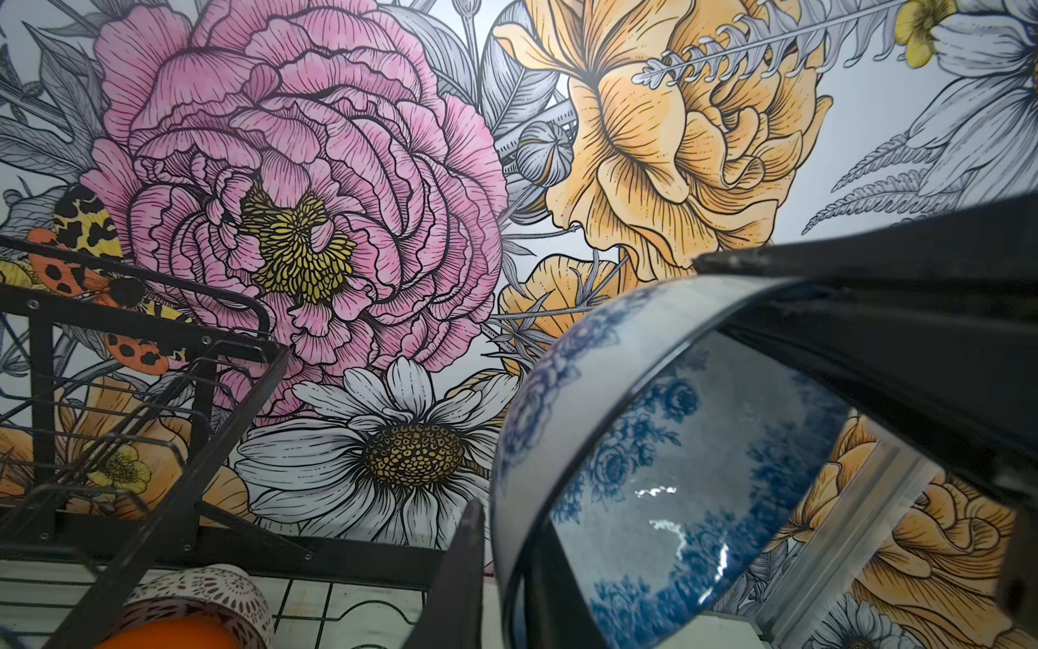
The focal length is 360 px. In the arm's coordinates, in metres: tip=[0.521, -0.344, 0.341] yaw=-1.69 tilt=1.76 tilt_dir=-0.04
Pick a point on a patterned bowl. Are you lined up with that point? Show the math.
Patterned bowl: pixel (214, 591)
Going straight down, the gripper lands at: (502, 523)
Gap right in the picture ≈ -0.121 m
Gap up in the picture ≈ 0.108 m (measured parallel to the ground, though from here the point appears below the landing spot)
Picture right, in the arm's axes = (cos(yaw), sin(yaw)) = (cos(-1.69), sin(-1.69)) = (-0.119, -0.993)
Picture up, in the arm's axes = (-sin(yaw), cos(yaw)) = (0.993, -0.119)
Move = gap right × picture right + gap up × picture up = -0.121 × (-0.119, -0.993) + 0.108 × (0.993, -0.119) = (0.122, 0.107) m
New position = tip + move = (0.521, -0.344) + (0.122, 0.107) = (0.643, -0.237) m
Distance to move = √(0.122² + 0.107²) = 0.162 m
Lined up (within 0.02 m)? 0.162 ≥ 0.02, so no
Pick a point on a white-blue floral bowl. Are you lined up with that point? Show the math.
White-blue floral bowl: pixel (668, 438)
Going straight down, the gripper lands at: (502, 523)
Gap right in the picture ≈ 0.057 m
Gap up in the picture ≈ 0.039 m
Picture right, in the arm's axes = (cos(yaw), sin(yaw)) = (cos(-1.69), sin(-1.69)) = (-0.119, -0.993)
Picture up, in the arm's axes = (-sin(yaw), cos(yaw)) = (0.993, -0.119)
Move = gap right × picture right + gap up × picture up = 0.057 × (-0.119, -0.993) + 0.039 × (0.993, -0.119) = (0.032, -0.061) m
New position = tip + move = (0.521, -0.344) + (0.032, -0.061) = (0.553, -0.405) m
Distance to move = √(0.032² + (-0.061)²) = 0.069 m
Lined up (within 0.02 m)? 0.069 ≥ 0.02, so no
